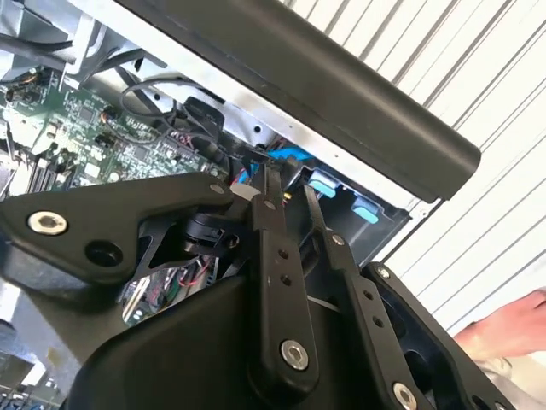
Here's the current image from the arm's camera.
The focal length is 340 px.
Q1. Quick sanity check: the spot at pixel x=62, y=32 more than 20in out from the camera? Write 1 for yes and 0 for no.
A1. 0

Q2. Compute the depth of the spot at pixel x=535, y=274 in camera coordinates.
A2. 41.4cm

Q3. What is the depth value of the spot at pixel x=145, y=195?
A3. 9.4cm

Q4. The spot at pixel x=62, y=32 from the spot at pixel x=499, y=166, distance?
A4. 40.5cm

